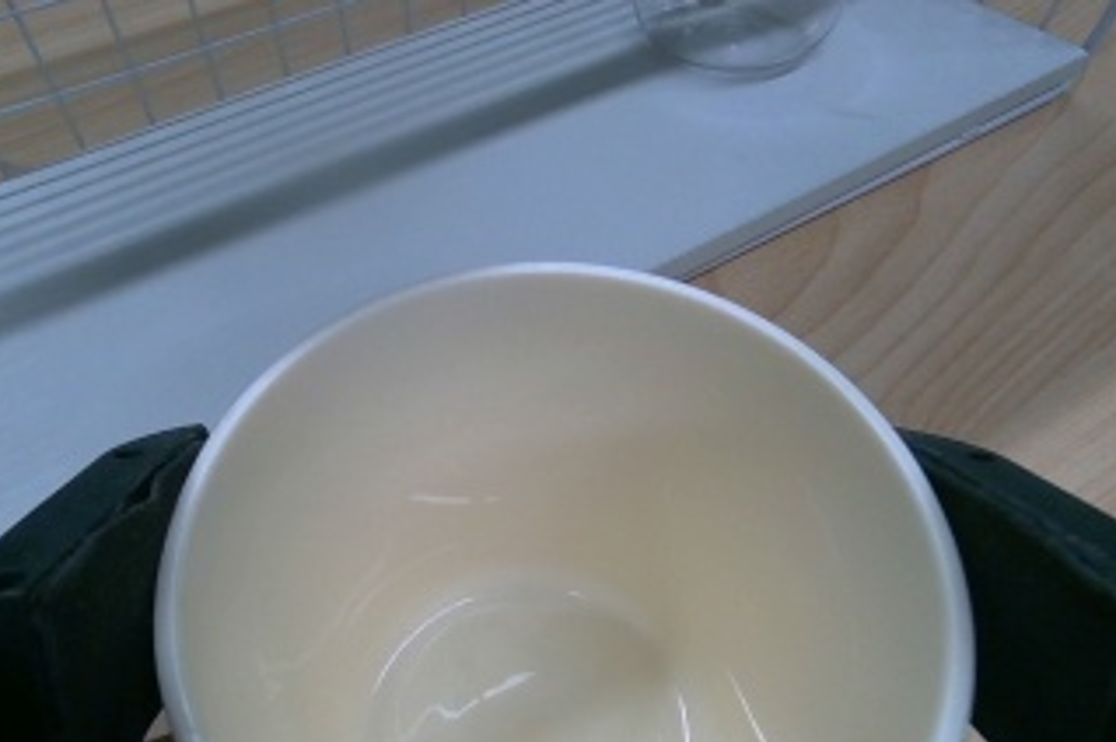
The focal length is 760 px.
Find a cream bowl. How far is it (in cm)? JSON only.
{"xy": [561, 603], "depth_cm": 12.7}
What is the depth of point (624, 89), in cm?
26.2
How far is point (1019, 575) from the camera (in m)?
0.071
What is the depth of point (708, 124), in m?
0.248
